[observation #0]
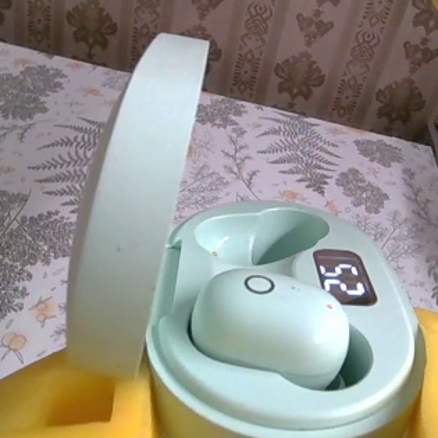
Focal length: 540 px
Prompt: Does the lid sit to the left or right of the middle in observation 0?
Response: Left

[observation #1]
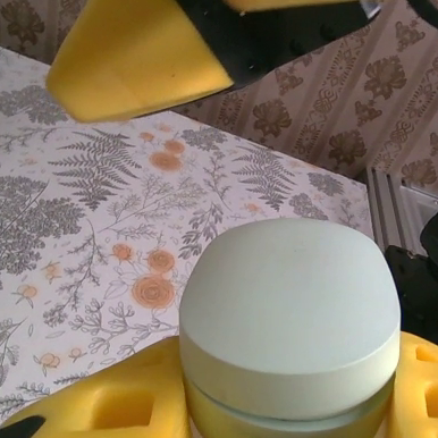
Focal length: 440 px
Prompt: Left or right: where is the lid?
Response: Right

